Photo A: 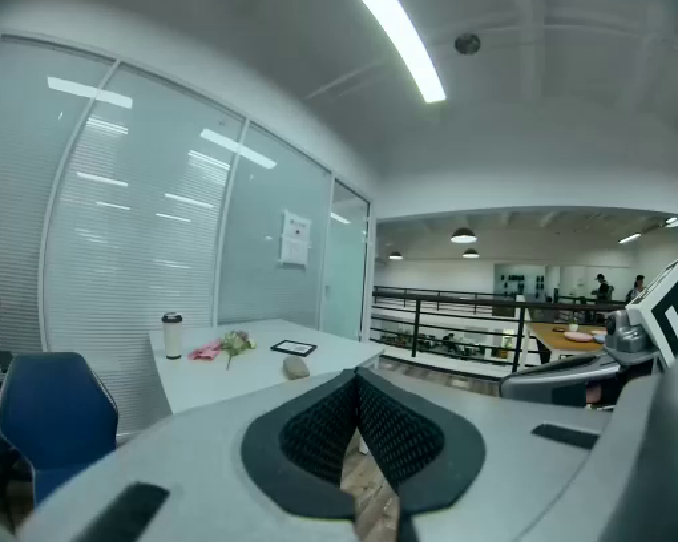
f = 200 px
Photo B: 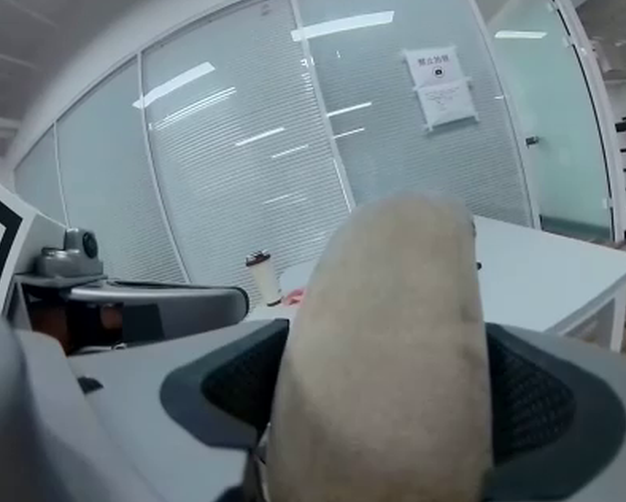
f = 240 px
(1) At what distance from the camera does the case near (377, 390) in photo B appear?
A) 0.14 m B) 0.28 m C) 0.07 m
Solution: C
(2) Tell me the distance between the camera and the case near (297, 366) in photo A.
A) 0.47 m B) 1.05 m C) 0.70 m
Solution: C
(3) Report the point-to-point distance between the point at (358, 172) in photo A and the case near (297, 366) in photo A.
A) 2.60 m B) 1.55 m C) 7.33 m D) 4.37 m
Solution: A
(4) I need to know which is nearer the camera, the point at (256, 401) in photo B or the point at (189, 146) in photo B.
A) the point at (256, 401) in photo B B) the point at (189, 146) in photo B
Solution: A
